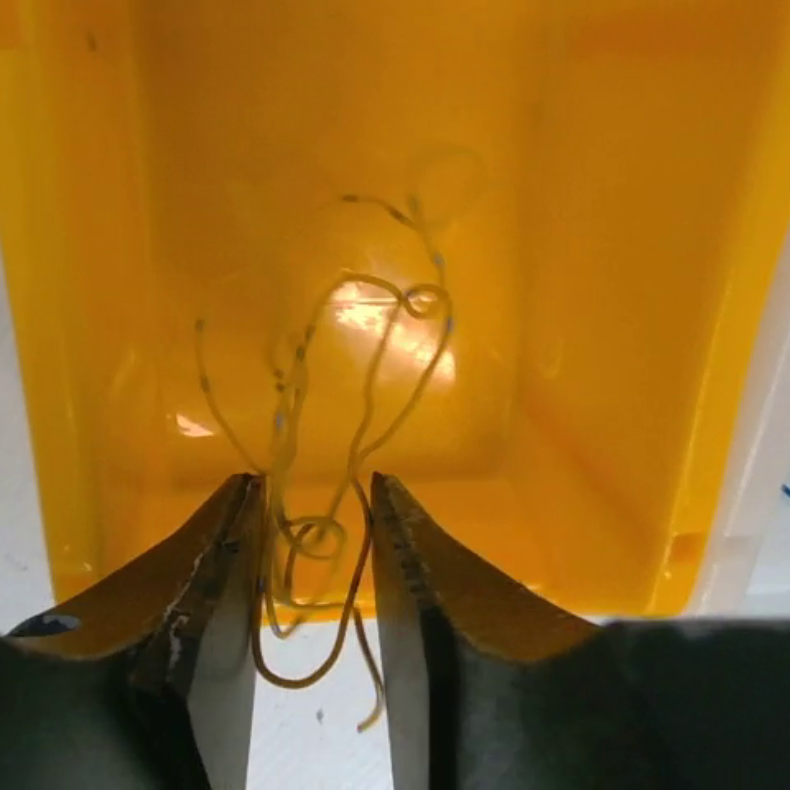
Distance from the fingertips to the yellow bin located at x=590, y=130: 3.7 inches.
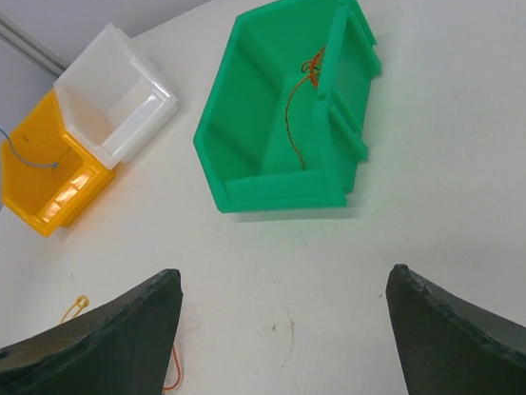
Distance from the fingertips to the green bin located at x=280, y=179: 6.8 inches.
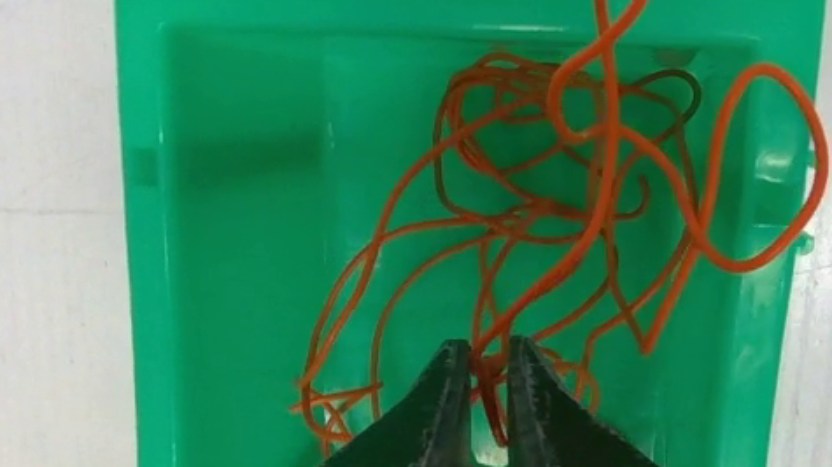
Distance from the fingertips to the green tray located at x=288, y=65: 3.5 inches.
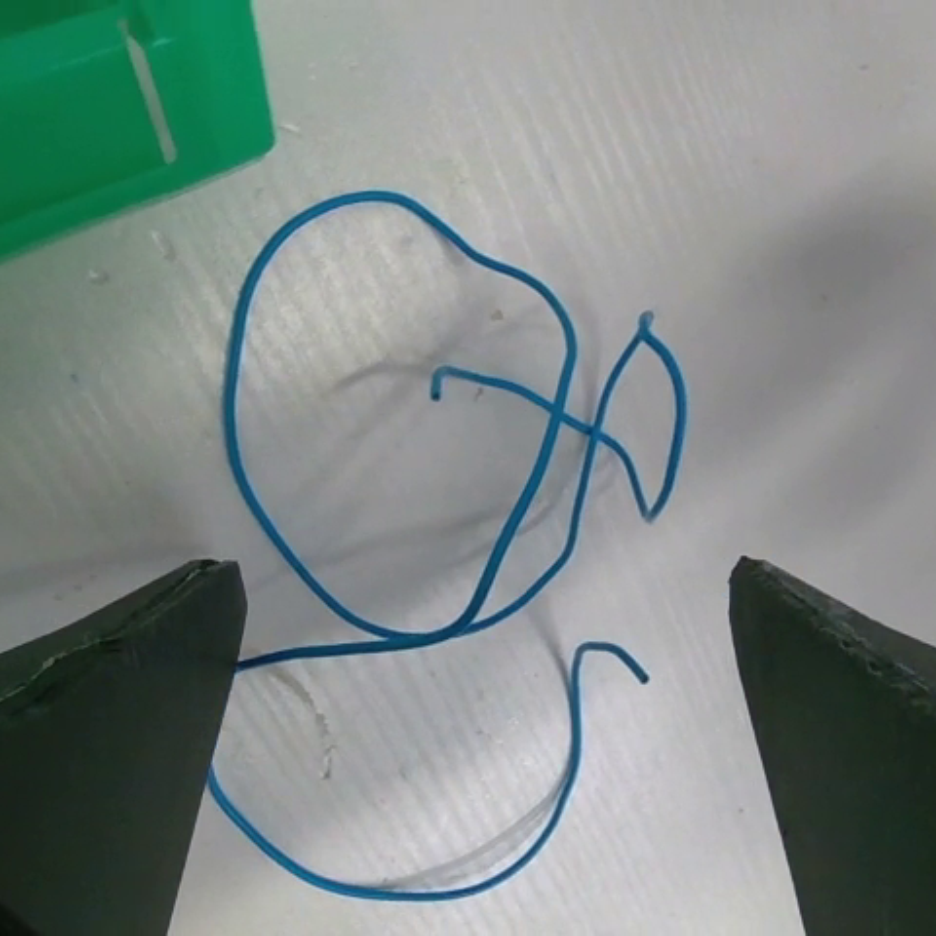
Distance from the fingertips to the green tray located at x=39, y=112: 3.7 inches.
